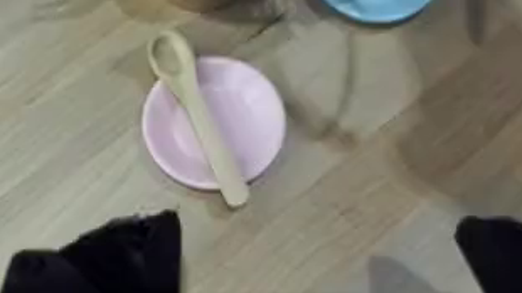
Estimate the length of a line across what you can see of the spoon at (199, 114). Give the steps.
Actual span ≈ 10.9 cm
Endpoints: (159, 34), (244, 203)
Apparent span = √((244 − 159)² + (203 − 34)²) = 189 px
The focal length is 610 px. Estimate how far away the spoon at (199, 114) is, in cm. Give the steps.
Depth = focal length × actual span / apparent span = 610 × 10.9 / 189 = 35.2 cm
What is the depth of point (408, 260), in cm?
32.6
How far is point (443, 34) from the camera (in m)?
0.367
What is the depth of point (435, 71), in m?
0.360
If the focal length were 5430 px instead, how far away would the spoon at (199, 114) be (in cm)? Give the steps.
Depth = focal length × actual span / apparent span = 5430 × 10.9 / 189 = 313.2 cm
